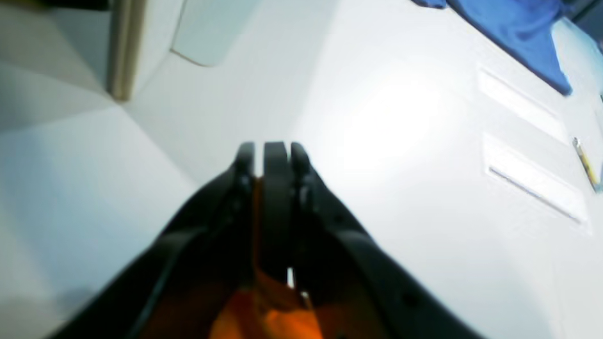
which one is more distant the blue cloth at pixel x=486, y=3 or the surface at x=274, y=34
the blue cloth at pixel x=486, y=3
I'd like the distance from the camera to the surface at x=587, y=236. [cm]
around 59.5 cm
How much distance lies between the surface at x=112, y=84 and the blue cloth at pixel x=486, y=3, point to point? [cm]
around 89.1 cm
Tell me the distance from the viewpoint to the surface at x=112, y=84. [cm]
around 33.3 cm
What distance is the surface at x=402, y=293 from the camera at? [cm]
around 6.4 cm
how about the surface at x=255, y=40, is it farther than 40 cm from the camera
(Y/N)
Y
